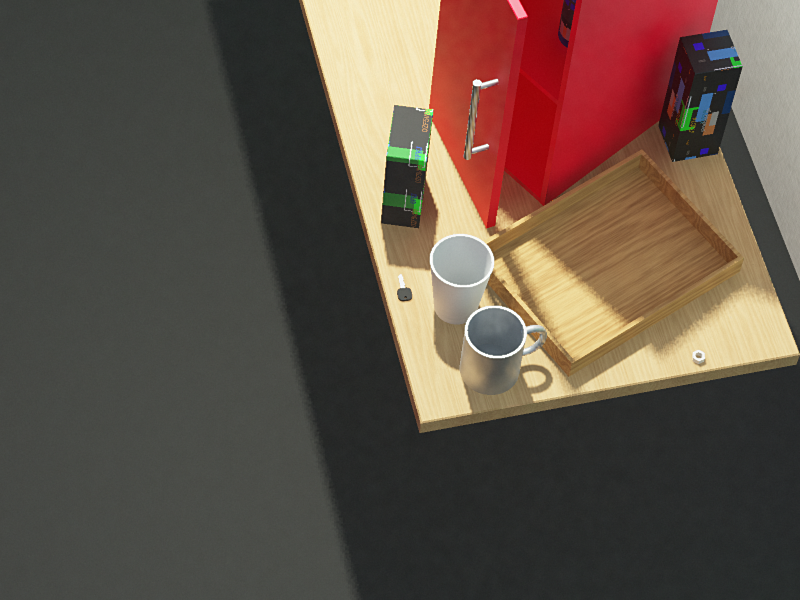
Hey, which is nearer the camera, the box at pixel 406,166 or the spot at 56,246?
the box at pixel 406,166
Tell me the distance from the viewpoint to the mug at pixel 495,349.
around 3.24 meters
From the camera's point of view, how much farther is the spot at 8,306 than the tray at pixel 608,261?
around 0.77 meters
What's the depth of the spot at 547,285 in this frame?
around 3.30 meters
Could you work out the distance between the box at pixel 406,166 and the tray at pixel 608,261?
around 0.33 meters
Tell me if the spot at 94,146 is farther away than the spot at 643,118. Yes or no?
yes
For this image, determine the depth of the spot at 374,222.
around 3.35 meters
